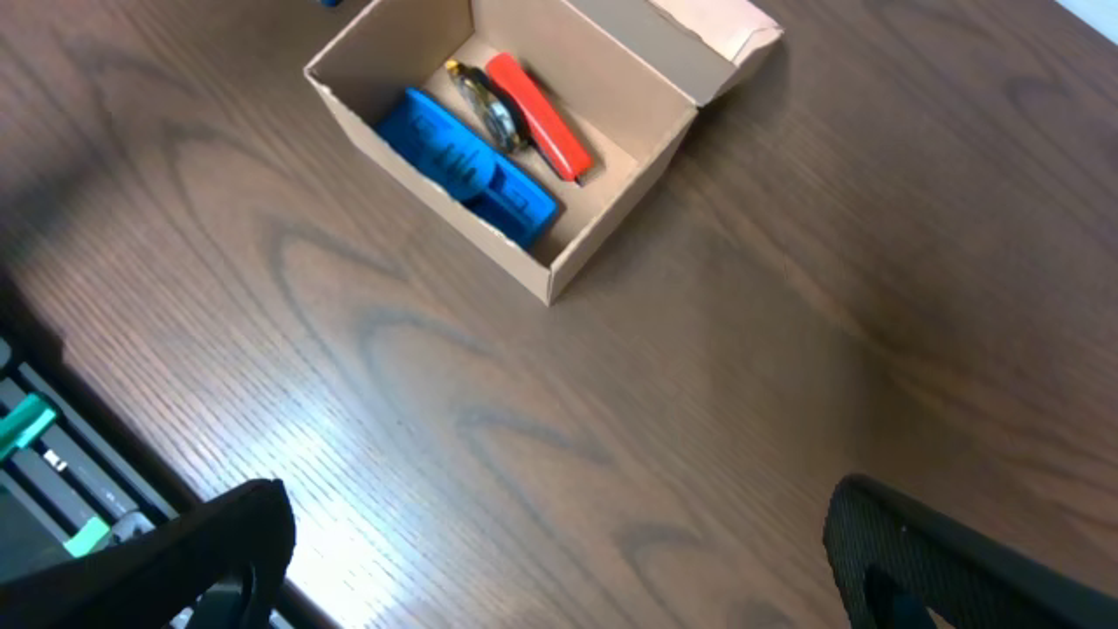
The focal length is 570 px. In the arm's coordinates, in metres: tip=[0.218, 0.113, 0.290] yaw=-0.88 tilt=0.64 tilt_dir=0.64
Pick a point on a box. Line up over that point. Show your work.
Box: at (631, 60)
Where the gripper would land: (536, 453)
Gap right in the picture ~ 0.052 m
Gap up in the picture ~ 0.232 m
Picture right, in the arm's axes = (cos(yaw), sin(yaw)) = (cos(-0.88), sin(-0.88)) = (0.637, -0.771)
Picture up, in the arm's axes = (-sin(yaw), cos(yaw)) = (0.771, 0.637)
Move = gap right * picture right + gap up * picture up = 0.052 * (0.637, -0.771) + 0.232 * (0.771, 0.637) = (0.212, 0.108) m
New position = tip + move = (0.218, 0.113) + (0.212, 0.108) = (0.430, 0.221) m
Distance to move = sqrt(0.212**2 + 0.108**2) = 0.238 m
Lined up already (within 0.02 m)? 0.238 >= 0.02, so no
